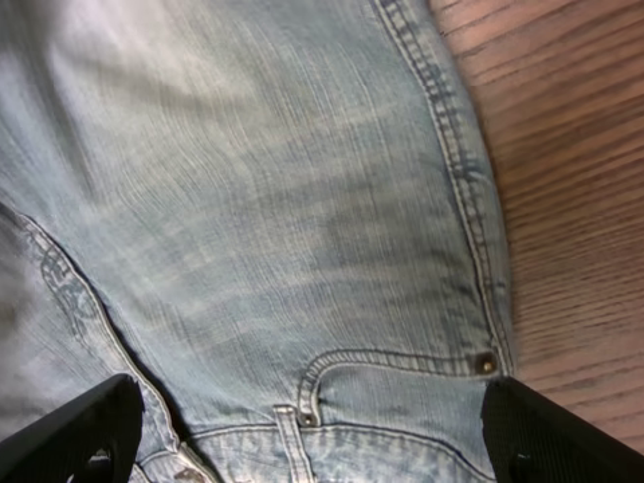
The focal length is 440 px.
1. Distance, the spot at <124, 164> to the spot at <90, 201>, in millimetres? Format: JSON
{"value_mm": 36}
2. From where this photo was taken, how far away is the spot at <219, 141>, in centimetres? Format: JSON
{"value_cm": 20.9}
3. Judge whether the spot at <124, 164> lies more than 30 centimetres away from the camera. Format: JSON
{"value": false}
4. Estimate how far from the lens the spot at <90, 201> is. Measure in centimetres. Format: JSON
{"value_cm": 24.5}
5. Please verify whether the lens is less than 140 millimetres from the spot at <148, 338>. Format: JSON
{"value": false}
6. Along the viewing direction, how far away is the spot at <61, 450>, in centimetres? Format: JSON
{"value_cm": 6.5}
